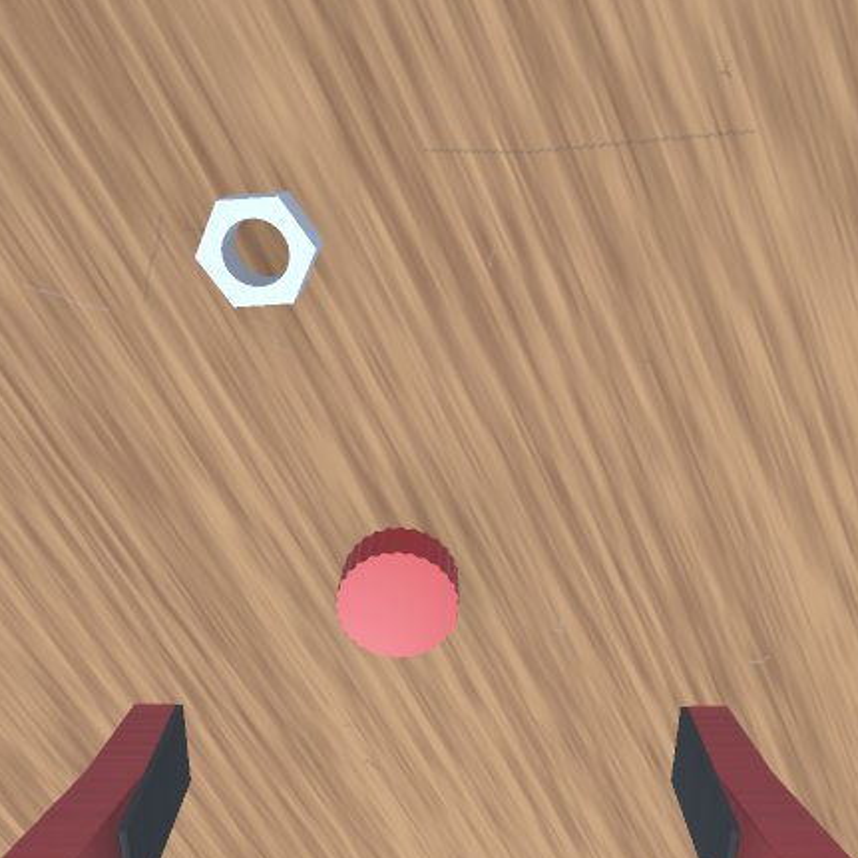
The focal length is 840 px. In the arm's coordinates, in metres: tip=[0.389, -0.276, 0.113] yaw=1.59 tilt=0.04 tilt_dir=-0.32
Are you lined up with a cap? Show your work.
Cap: pixel (399, 592)
Spot straight below the gripper: (437, 627)
Error right in the picture ≈ -0.008 m
Error up in the picture ≈ 0.008 m
Picture right, in the arm's axes = (cos(yaw), sin(yaw)) = (cos(1.59), sin(1.59)) = (-0.019, 1.000)
Picture up, in the arm's axes = (-sin(yaw), cos(yaw)) = (-1.000, -0.019)
Move = error right × picture right + error up × picture up = -0.008 × (-0.019, 1.000) + 0.008 × (-1.000, -0.019) = (-0.008, -0.008) m
Target = tip + move = (0.389, -0.276) + (-0.008, -0.008) = (0.381, -0.284) m
Distance to move = √((-0.008)² + (-0.008)²) = 0.011 m
Lined up (within 0.02 m)? 0.011 < 0.02, so yes
